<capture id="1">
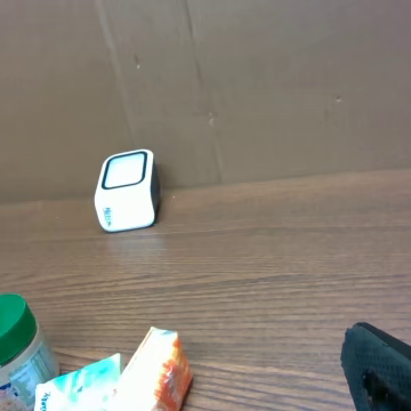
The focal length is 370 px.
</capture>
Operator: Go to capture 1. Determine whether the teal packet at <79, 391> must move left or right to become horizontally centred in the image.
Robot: Right.
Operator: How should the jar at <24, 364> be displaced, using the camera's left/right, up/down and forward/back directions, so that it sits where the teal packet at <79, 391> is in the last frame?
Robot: Right by 4.3 centimeters; down by 1.9 centimeters; back by 0.3 centimeters.
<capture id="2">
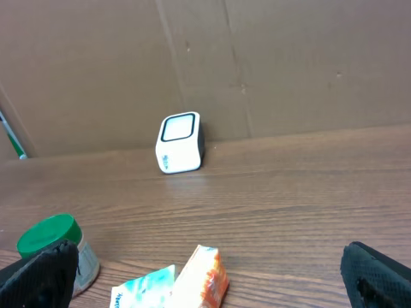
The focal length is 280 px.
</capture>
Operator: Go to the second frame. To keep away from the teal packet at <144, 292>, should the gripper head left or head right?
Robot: Right.
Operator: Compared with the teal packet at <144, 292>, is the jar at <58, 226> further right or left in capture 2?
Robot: Left.
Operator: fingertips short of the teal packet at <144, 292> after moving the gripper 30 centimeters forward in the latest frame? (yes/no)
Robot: No.
